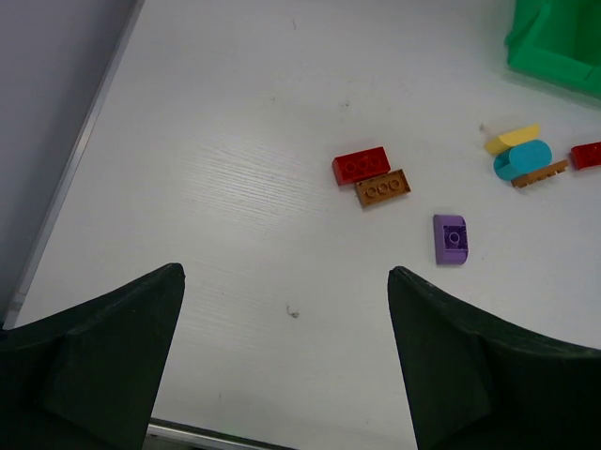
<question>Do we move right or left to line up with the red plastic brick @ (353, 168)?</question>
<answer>right</answer>
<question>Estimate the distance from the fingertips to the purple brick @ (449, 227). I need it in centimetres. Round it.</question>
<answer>35 cm</answer>
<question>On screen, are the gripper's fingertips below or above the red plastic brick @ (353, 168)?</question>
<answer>below</answer>
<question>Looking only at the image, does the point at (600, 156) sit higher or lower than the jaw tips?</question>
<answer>higher</answer>
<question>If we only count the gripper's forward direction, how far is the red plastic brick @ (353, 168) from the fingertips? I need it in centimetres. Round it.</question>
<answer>26 cm</answer>
